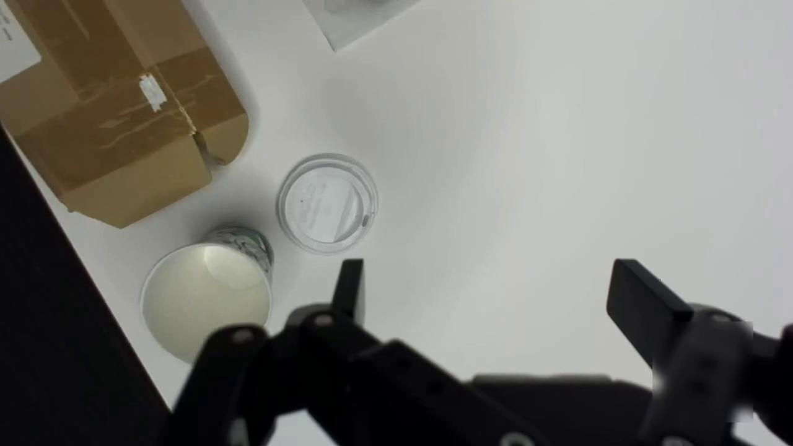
- Let's figure out how wide the lid is.
- 8.7 centimetres
